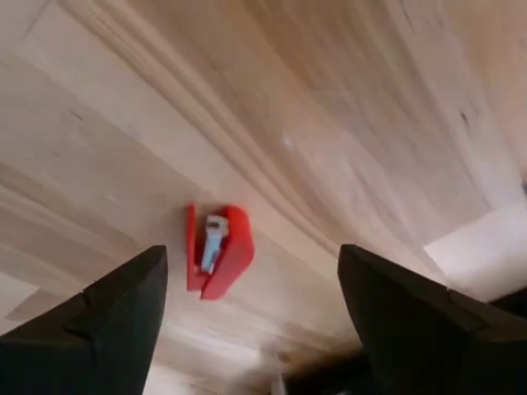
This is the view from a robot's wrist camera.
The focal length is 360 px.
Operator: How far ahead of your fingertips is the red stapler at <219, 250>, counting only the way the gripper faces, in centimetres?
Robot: 2.1cm
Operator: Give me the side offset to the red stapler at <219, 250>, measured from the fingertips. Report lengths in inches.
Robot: left by 0.5in
